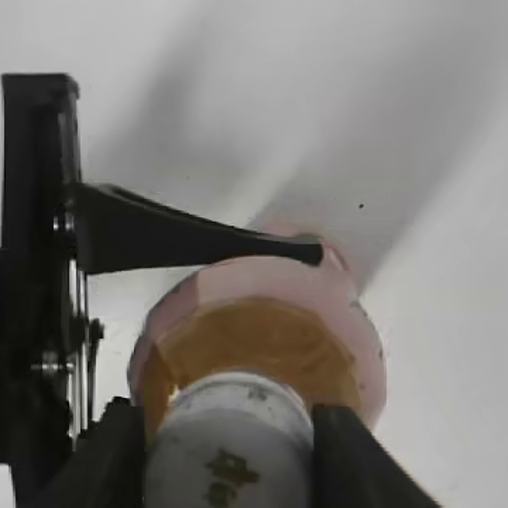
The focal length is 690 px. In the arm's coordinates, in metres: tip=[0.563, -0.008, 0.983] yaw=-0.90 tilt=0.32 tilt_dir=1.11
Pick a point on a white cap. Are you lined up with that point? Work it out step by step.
White cap: pixel (226, 470)
Going straight down, the gripper lands at: (231, 458)
Gap right in the image ≈ 0.002 m
Gap up in the image ≈ 0.005 m
Image right, in the arm's axes = (cos(yaw), sin(yaw)) = (cos(-0.90), sin(-0.90)) = (0.622, -0.783)
Image up, in the arm's axes = (-sin(yaw), cos(yaw)) = (0.783, 0.622)
Move = gap right * image right + gap up * image up = 0.002 * (0.622, -0.783) + 0.005 * (0.783, 0.622) = (0.005, 0.002) m
Goal = tip + move = (0.563, -0.008) + (0.005, 0.002) = (0.568, -0.006) m
Distance to move = sqrt(0.005^2 + 0.002^2) = 0.005 m
Lined up (within 0.02 m)? 0.005 < 0.02, so yes
